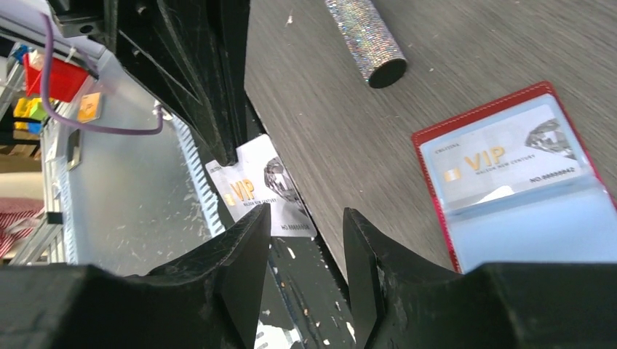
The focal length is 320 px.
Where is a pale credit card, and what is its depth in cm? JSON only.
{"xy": [513, 156], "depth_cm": 22.5}
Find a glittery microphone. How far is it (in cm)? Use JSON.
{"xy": [373, 47], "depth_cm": 27.1}
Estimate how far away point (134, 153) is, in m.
0.535
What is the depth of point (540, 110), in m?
0.221
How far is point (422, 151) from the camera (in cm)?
26.3
